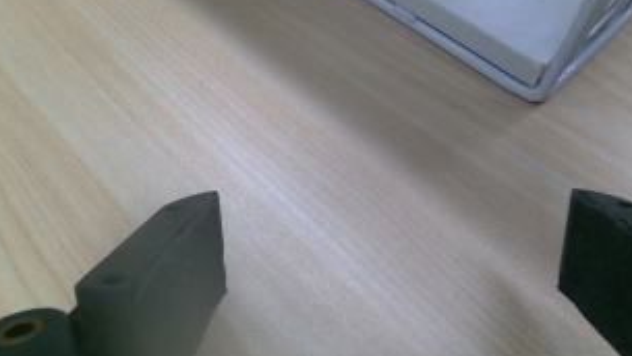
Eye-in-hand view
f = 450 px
Question: Tell which is farther away: the surface at (481, 34) or the surface at (210, 239).
Answer: the surface at (481, 34)

Question: Tell which is farther away: the surface at (239, 15) or the surface at (289, 189).
Answer: the surface at (239, 15)

Question: Tell which is farther away: the surface at (568, 77) or the surface at (255, 13).
Answer: the surface at (255, 13)

Question: How far back from the lens is the surface at (589, 75)? Report lengths in cm.
Answer: 15.7 centimeters

